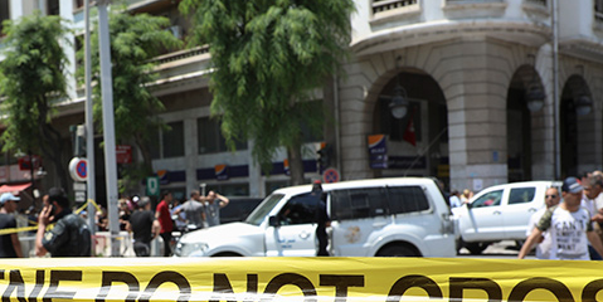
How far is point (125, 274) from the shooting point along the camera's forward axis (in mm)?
3493

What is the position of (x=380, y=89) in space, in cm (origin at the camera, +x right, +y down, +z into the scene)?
(266, -206, 2387)

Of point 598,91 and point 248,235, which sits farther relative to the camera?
point 598,91

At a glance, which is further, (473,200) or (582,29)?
(582,29)

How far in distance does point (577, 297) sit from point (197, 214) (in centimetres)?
1543

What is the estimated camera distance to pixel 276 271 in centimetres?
333

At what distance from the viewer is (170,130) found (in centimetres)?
2905

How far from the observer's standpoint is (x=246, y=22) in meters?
21.1

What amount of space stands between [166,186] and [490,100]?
15.0 m

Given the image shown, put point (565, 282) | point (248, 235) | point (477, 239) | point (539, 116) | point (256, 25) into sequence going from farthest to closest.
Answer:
point (539, 116) > point (256, 25) > point (477, 239) > point (248, 235) > point (565, 282)

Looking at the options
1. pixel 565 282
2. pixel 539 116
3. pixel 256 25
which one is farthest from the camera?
pixel 539 116

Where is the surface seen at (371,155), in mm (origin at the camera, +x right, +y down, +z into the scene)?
(2339, 154, 23534)

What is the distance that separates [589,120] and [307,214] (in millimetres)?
18331

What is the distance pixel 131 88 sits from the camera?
87.9ft

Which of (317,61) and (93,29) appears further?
(93,29)

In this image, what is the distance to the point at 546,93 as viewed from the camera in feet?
79.4

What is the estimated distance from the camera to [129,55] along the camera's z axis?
2665 cm

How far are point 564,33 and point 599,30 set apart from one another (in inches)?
73.6

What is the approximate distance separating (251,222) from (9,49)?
22446 millimetres

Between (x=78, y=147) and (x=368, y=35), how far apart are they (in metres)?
10.8

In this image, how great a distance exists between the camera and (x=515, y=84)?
28621 millimetres

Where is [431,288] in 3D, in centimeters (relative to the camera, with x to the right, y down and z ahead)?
(58, 63, 318)

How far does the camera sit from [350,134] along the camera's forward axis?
23823mm
